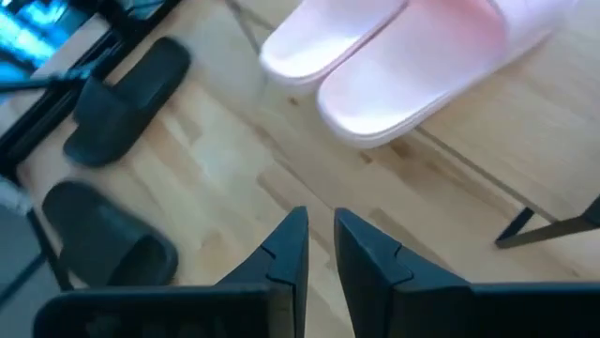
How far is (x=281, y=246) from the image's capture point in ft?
0.238

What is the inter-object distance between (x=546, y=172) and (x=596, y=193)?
0.031m

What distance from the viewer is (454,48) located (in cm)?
25.2

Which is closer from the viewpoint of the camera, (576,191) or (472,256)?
(576,191)

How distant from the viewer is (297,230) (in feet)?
0.271

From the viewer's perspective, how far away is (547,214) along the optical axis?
0.215 meters

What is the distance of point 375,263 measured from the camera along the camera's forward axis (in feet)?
0.220

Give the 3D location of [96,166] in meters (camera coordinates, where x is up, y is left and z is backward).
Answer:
(0.004, 0.362, -0.535)

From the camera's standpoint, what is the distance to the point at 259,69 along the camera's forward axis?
51.4 centimetres

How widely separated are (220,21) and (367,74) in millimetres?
434

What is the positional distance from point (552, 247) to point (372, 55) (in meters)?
0.288

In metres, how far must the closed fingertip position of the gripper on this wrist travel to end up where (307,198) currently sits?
0.309

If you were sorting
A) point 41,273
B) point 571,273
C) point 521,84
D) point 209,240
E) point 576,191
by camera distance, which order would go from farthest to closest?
point 41,273 → point 209,240 → point 571,273 → point 521,84 → point 576,191

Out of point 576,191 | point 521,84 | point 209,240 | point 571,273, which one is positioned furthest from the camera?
point 209,240

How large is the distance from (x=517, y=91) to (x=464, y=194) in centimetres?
15.8

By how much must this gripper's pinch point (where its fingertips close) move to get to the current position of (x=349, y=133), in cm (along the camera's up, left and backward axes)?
(4.7, -2.9, -13.2)

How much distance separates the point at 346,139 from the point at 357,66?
0.069 metres

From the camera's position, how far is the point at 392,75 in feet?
0.838

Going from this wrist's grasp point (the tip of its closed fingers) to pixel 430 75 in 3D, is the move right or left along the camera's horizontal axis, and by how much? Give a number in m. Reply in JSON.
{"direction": "right", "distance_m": 0.098}

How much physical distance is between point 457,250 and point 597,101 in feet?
0.640

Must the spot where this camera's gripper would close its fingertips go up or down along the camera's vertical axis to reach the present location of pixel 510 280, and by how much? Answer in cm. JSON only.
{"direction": "down", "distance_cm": 10.3}

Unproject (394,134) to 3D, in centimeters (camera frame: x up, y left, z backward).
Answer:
(2.8, -7.7, -24.5)

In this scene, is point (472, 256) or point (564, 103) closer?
point (564, 103)

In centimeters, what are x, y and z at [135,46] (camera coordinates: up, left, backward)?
(25.4, 34.0, -62.3)

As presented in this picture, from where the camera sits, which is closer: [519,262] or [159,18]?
[519,262]

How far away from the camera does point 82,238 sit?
439 mm

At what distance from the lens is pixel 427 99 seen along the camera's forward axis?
24.1cm
